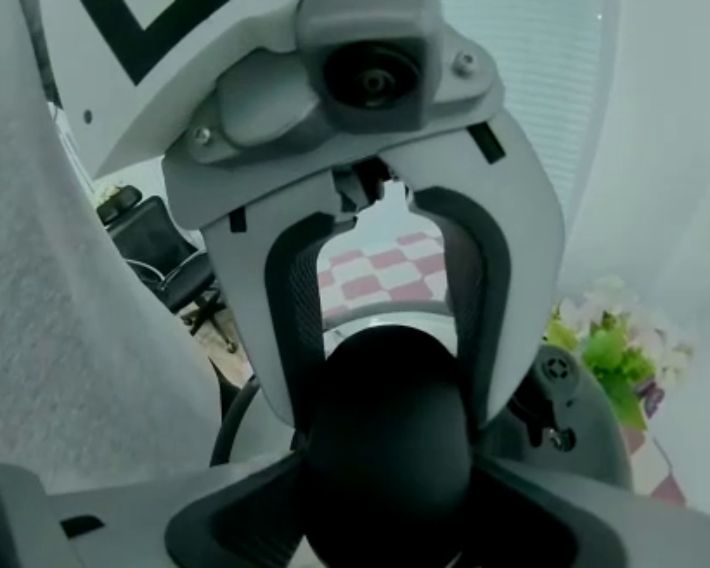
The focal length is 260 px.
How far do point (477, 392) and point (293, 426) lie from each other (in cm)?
8.8

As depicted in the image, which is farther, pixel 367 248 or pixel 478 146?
pixel 367 248

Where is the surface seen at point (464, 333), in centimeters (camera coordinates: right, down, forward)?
(4.8, 2.1, 10.8)

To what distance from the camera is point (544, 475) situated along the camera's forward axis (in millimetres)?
47

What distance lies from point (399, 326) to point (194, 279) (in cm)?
163.1

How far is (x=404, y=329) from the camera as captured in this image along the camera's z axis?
11.3 cm

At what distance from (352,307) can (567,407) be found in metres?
0.447

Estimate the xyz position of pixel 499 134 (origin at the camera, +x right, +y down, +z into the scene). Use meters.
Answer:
(0.049, -0.055, 0.080)

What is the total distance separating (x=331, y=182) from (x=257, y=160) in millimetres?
28

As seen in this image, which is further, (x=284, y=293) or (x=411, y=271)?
(x=411, y=271)

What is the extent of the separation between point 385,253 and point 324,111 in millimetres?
570

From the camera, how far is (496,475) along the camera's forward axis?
0.177 feet

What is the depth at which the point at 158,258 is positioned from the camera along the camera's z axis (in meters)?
1.637

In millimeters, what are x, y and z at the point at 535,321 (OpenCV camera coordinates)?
(72, 13, 89)

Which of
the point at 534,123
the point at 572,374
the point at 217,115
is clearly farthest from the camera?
the point at 534,123

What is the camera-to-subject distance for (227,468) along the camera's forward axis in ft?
0.196

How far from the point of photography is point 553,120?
0.431 meters

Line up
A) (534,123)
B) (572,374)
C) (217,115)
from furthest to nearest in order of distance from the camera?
(534,123) → (572,374) → (217,115)

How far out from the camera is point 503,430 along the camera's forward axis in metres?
0.102

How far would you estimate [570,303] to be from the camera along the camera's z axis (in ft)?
0.790

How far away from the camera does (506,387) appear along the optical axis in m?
0.094

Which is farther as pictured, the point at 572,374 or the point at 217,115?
the point at 572,374

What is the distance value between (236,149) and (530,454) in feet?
0.580
